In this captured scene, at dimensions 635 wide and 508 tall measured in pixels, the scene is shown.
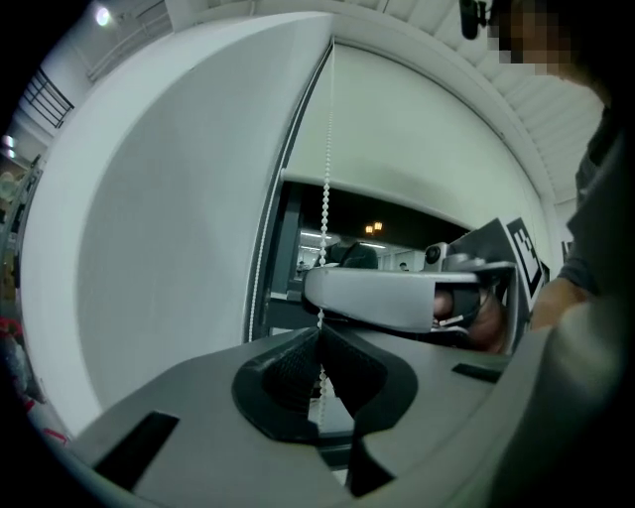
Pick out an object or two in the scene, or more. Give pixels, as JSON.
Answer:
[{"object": "blind", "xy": [418, 148]}, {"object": "bead chain", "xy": [324, 197]}]

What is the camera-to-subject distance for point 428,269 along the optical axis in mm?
124

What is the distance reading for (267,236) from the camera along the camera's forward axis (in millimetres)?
266

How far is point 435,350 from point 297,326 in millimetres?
295

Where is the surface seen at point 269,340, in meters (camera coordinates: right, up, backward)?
(-0.027, -0.048, -0.074)

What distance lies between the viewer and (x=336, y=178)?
0.857 feet

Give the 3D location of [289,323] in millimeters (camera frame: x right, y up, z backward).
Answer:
(-60, -152, -300)

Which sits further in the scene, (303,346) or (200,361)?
(303,346)

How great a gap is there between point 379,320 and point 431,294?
0.028 meters

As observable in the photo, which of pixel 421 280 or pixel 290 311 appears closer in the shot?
pixel 421 280

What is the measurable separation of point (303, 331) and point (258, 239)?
0.682 feet

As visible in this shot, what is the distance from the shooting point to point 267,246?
0.265 meters

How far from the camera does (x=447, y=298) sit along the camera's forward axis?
6.6 centimetres

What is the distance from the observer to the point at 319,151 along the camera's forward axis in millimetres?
267

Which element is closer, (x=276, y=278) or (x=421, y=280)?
(x=421, y=280)

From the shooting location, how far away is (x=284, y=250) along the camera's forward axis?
0.299 meters

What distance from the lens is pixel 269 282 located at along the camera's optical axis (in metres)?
0.282
